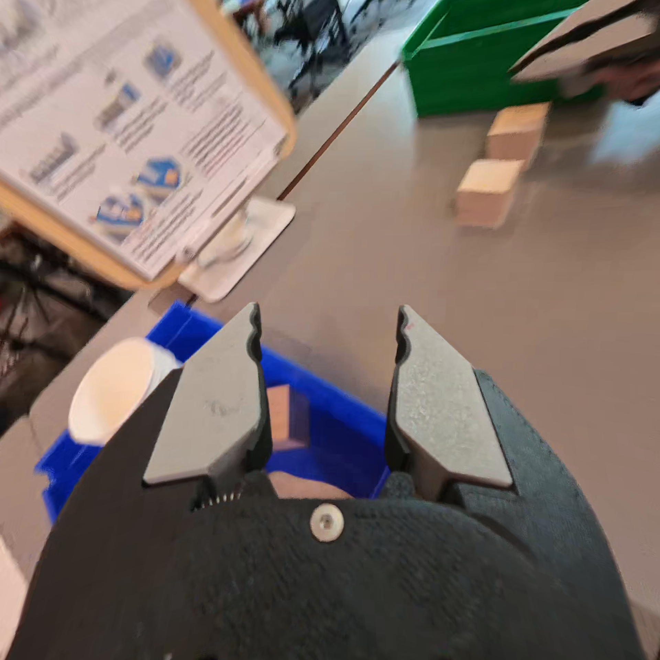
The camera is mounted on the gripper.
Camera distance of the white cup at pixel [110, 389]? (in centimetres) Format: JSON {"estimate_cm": 23.6}
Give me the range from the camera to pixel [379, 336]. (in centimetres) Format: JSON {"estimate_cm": 32.3}
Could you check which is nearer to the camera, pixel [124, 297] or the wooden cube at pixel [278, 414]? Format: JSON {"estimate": "wooden cube at pixel [278, 414]"}
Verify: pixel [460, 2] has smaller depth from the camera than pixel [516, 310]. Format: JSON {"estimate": false}
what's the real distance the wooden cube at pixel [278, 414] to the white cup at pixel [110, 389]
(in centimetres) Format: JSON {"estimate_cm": 14.3}
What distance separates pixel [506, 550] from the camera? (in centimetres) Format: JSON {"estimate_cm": 4.7}
